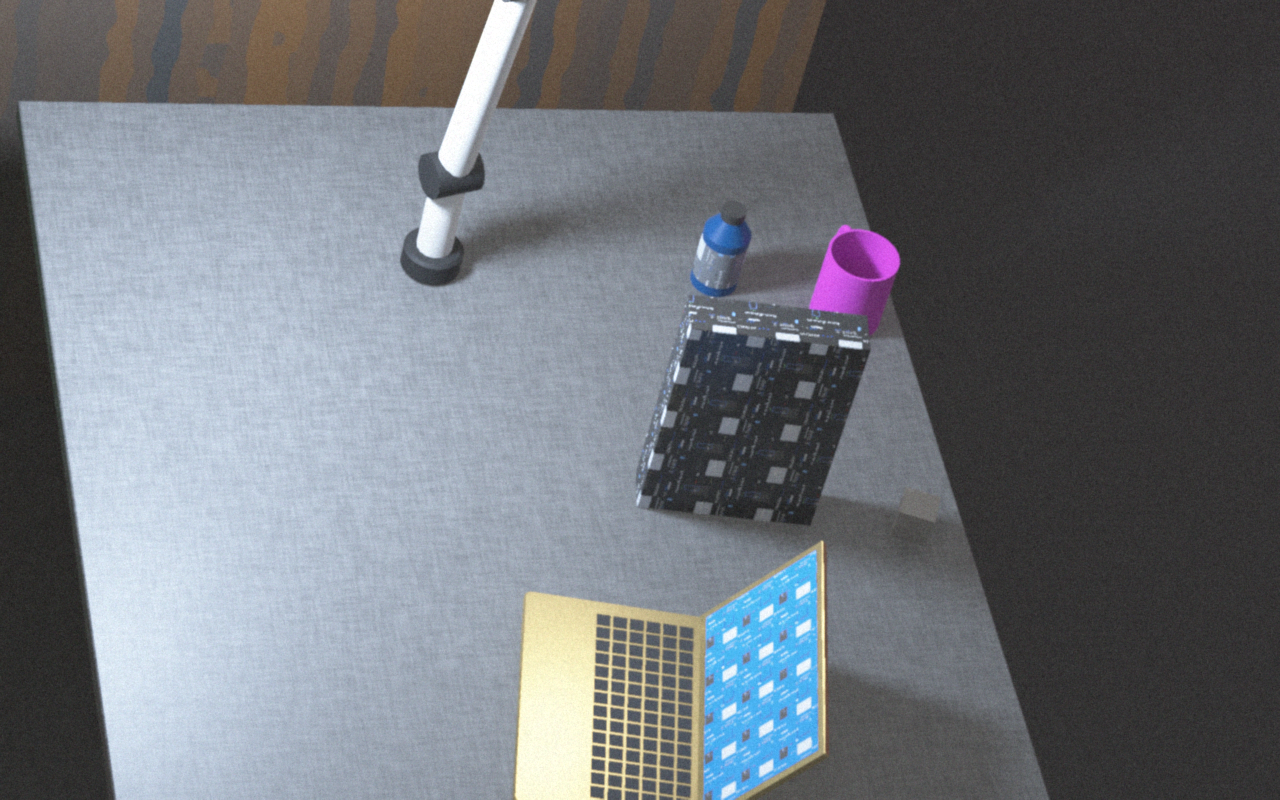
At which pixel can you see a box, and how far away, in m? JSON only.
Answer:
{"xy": [751, 410], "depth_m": 4.883}

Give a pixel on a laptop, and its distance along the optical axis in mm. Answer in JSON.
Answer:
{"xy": [675, 693], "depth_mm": 4796}

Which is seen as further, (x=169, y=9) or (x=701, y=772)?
(x=169, y=9)

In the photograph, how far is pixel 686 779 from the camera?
4714 millimetres

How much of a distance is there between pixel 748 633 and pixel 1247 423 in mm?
1709

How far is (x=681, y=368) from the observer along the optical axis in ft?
15.85

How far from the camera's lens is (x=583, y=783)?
4683mm

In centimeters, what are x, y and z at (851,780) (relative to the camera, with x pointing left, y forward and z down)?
(-23.4, 477.7, 42.0)

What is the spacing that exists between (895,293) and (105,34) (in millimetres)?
1436

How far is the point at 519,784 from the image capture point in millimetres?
4664

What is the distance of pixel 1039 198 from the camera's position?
6.55 meters

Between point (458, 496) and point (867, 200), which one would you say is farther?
point (867, 200)

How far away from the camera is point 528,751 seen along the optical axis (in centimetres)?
469.8

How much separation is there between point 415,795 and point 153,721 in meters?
0.29

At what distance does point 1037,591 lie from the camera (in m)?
5.99

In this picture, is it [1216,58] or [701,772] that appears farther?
[1216,58]

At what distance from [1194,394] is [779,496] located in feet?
4.89

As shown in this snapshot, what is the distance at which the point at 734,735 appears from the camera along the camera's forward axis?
4.71 meters

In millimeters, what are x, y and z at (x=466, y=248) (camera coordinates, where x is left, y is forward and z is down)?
(210, 5232, -183)
